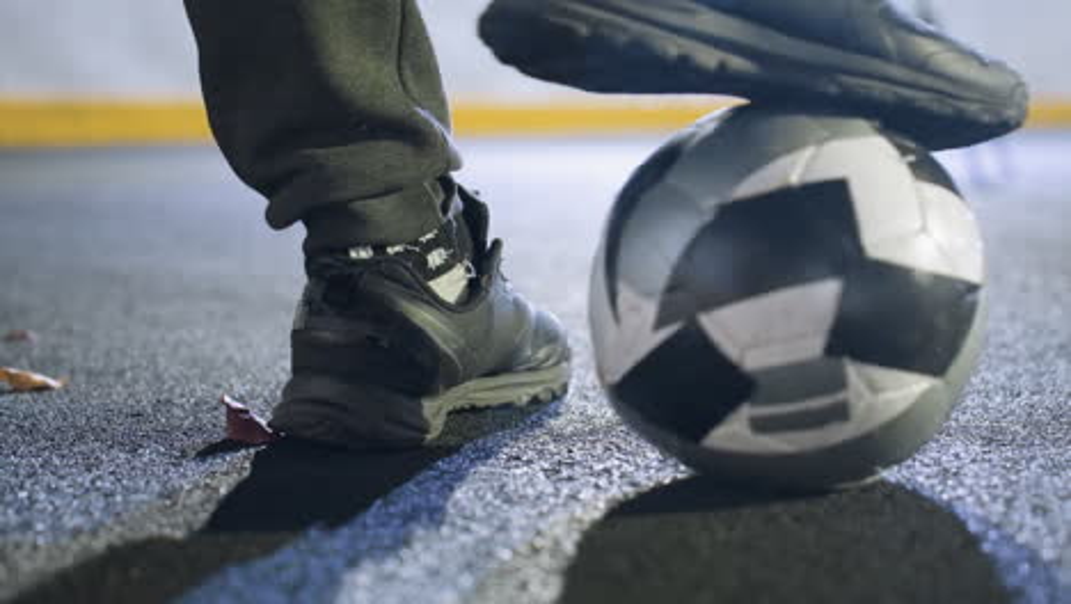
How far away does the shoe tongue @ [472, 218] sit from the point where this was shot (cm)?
approx. 103.9 cm
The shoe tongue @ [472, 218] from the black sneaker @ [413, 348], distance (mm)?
approx. 126 mm
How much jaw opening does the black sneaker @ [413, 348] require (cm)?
approx. 11.4 cm
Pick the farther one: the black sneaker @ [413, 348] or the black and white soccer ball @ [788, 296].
the black sneaker
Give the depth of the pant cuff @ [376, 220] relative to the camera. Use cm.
approx. 94.9 cm
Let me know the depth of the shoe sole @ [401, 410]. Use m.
approx. 0.951 m
